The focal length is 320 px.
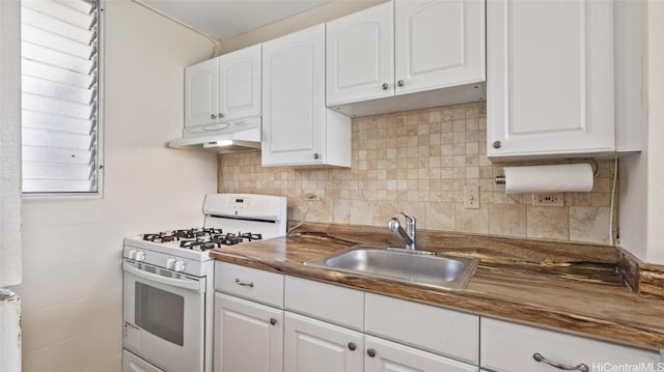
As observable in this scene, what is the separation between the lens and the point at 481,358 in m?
0.98

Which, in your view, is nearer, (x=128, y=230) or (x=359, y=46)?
(x=359, y=46)

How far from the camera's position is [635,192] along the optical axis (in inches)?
43.9

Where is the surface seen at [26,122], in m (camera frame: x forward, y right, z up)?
(1.57, -1.50, 0.31)

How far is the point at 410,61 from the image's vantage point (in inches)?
57.2

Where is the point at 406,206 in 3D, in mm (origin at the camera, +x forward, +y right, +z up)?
(1775, 410, -115)

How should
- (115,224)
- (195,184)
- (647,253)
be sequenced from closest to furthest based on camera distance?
(647,253) → (115,224) → (195,184)

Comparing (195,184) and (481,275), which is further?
(195,184)

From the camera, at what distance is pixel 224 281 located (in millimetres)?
1580

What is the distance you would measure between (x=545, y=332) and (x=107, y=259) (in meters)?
2.11

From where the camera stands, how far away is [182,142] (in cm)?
204

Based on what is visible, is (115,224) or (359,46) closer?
(359,46)

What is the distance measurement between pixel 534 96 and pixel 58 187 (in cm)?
225

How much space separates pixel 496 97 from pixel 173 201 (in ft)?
6.60

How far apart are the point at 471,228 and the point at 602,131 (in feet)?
2.25

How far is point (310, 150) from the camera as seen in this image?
69.2 inches

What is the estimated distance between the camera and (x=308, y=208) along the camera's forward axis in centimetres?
212

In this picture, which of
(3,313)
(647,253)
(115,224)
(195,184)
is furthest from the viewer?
(195,184)

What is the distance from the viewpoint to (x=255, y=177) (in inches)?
92.3

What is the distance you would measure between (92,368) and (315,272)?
151 centimetres

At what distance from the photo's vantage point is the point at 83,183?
177 cm

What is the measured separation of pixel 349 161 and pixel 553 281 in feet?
3.78

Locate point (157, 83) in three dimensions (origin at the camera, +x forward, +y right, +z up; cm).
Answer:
(211, -115, 67)
